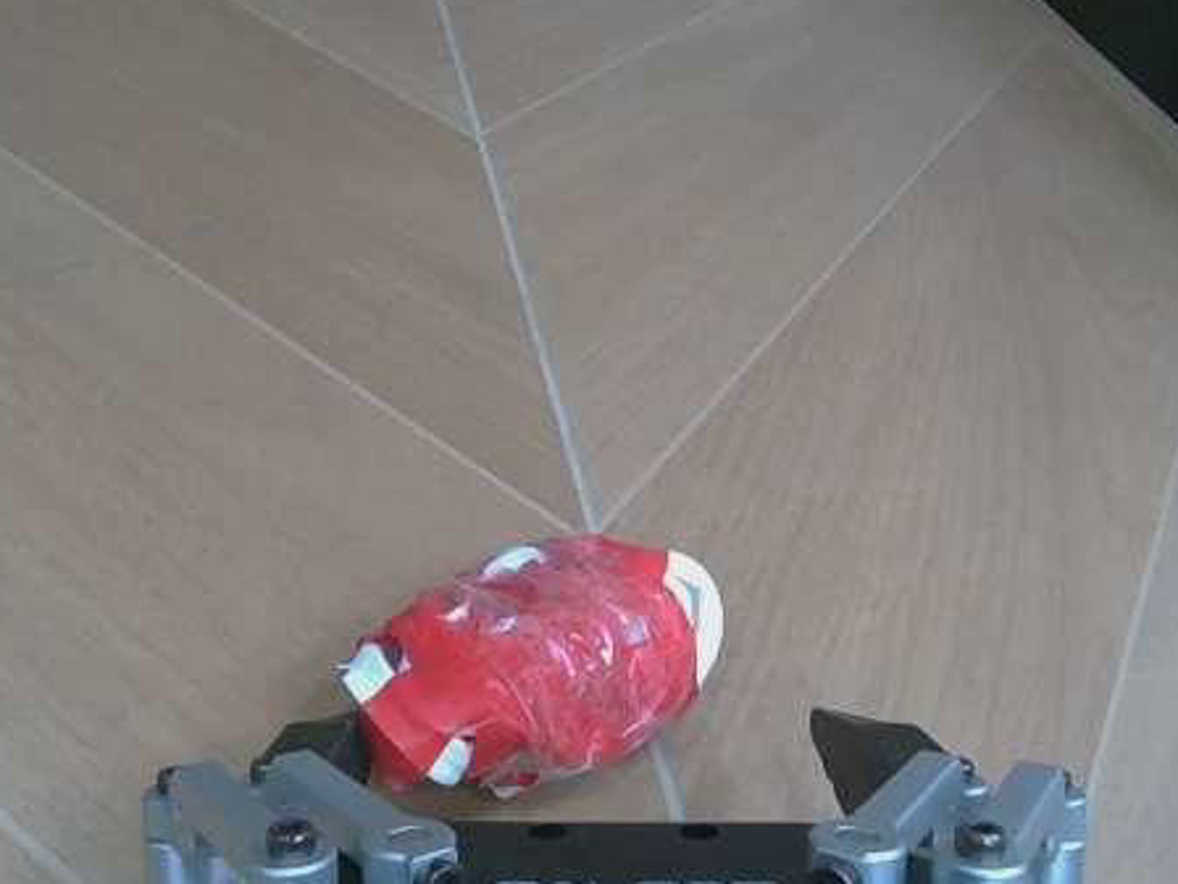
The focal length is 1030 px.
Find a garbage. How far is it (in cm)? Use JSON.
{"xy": [540, 656], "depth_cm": 19.3}
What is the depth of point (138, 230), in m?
0.317
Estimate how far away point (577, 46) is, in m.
0.476
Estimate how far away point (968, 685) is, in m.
0.275
